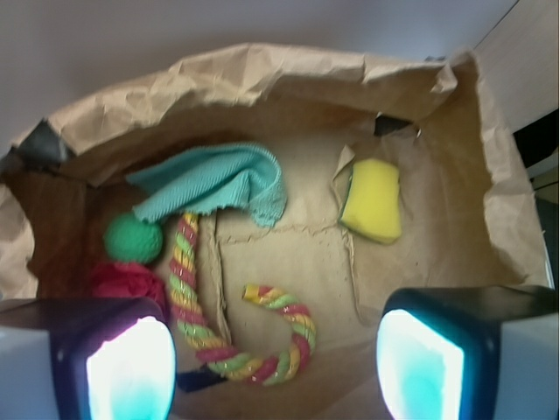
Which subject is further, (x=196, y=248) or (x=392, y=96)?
(x=196, y=248)

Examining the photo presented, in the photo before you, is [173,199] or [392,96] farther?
[173,199]

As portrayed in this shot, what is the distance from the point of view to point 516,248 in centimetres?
11.5

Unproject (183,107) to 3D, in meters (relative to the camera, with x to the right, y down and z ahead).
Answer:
(-0.041, -0.052, 0.140)

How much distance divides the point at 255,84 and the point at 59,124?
0.309 ft

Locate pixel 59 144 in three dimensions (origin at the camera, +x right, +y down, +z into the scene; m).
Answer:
(-0.092, -0.031, 0.123)

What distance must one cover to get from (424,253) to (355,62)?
16.9cm

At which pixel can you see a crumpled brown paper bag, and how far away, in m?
(263,73), 0.143 m

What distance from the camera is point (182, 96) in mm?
137

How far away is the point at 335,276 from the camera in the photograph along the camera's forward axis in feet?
0.773

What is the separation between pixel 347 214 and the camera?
0.215 m

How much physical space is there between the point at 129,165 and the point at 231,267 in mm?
115

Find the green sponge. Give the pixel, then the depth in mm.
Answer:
(374, 199), 211 mm

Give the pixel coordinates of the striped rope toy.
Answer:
(214, 354)

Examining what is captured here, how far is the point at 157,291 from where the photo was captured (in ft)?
0.681

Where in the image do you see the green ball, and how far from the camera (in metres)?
(134, 239), 0.200 metres

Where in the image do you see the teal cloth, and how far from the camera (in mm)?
[220, 183], 219 mm

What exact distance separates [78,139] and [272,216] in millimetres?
146

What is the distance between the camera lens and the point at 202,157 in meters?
0.217

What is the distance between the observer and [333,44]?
21.1cm

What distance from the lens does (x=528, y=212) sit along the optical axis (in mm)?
120
